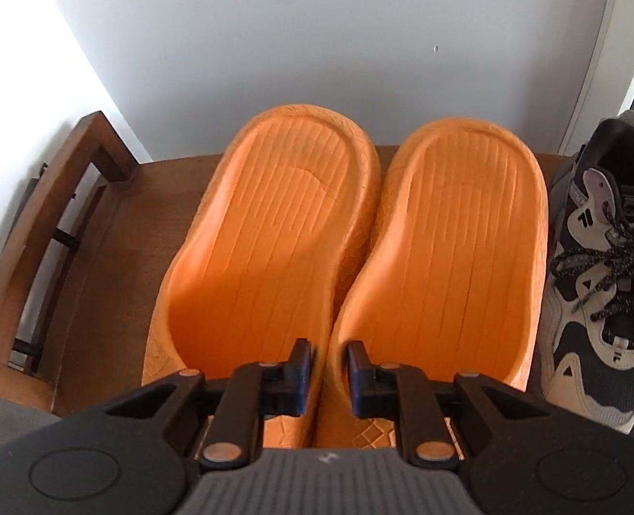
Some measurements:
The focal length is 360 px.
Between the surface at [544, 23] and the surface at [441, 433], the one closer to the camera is the surface at [441, 433].
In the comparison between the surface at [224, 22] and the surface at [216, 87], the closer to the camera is the surface at [224, 22].
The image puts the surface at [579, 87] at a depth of 31.7 cm.
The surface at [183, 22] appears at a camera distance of 32.6 cm.
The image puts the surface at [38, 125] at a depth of 33.6 cm.
